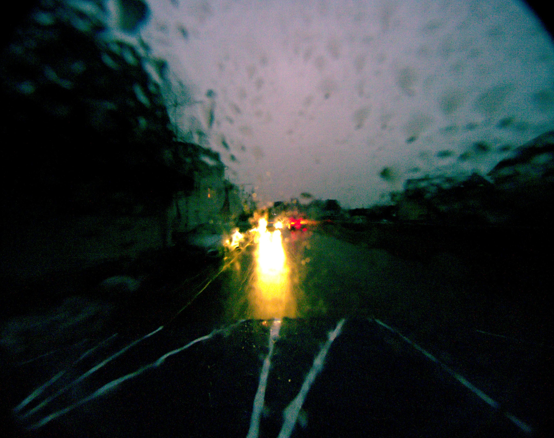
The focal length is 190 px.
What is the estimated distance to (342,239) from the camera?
13.8 metres

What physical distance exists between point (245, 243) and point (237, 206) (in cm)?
2090

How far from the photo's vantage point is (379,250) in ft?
29.7

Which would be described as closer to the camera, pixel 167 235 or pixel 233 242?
pixel 233 242

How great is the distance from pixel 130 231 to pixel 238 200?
27211mm

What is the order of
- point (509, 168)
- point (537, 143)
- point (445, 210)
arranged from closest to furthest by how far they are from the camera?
point (537, 143) < point (509, 168) < point (445, 210)

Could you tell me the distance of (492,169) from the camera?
23736 millimetres

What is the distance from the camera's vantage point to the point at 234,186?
30899 millimetres

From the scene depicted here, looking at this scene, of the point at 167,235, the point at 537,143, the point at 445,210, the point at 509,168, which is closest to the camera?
the point at 167,235

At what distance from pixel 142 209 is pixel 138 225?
2.36 feet

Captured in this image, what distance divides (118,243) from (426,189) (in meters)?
53.7

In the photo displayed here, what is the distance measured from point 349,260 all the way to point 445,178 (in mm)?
53766

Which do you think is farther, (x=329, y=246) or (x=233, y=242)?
(x=329, y=246)

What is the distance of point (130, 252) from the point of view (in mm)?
7647

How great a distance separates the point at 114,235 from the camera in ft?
22.6

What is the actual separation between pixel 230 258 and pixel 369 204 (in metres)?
30.9

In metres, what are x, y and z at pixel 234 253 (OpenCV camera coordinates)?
(-2.21, 1.61, 9.87)

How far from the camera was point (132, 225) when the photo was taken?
25.4ft

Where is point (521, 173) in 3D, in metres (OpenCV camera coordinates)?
(26.31, -5.15, 21.05)

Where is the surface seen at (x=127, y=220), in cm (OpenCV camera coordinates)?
(-580, -3, 750)

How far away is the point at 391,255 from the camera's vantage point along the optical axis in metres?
8.10

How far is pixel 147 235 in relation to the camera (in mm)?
8695

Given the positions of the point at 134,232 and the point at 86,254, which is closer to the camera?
the point at 86,254
